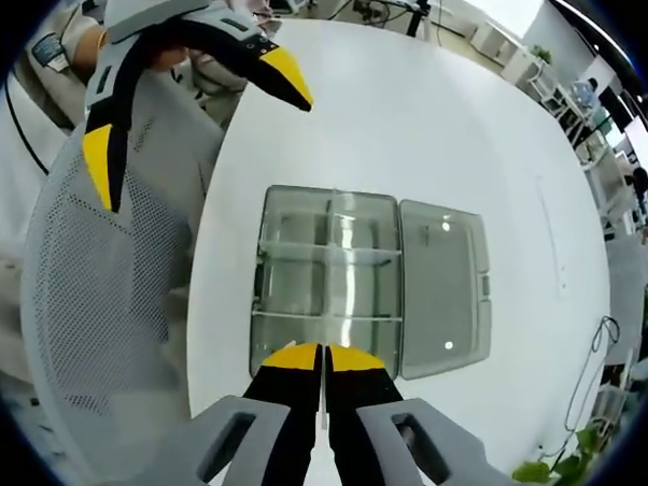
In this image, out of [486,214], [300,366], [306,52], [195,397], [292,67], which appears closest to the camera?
[300,366]

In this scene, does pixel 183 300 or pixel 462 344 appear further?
pixel 183 300

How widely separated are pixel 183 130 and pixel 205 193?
0.087 m

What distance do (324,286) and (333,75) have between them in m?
0.340

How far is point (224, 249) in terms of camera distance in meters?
0.214

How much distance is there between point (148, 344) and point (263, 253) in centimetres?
15.7

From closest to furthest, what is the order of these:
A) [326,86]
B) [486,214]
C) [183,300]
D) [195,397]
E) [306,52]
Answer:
1. [195,397]
2. [183,300]
3. [486,214]
4. [326,86]
5. [306,52]

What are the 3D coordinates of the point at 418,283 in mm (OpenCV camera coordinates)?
(85, 37, 192)

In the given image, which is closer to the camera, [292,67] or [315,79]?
[292,67]

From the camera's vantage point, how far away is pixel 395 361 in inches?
6.28

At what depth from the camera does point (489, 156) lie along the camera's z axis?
0.294 metres

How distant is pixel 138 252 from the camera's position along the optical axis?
0.175m

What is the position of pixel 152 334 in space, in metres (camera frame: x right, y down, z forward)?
(-0.171, 0.092, 0.166)

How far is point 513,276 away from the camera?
234mm

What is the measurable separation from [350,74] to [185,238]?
0.365 meters

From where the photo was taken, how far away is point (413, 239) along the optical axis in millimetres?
203

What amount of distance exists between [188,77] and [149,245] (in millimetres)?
1103

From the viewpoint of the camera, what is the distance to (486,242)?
20.9 centimetres

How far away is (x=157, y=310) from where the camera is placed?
18.1 centimetres

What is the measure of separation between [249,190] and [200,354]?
0.590 ft

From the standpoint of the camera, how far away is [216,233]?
0.715 ft

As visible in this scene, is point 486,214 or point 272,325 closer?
point 272,325

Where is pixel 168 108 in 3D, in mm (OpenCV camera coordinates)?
(-172, -149, 174)
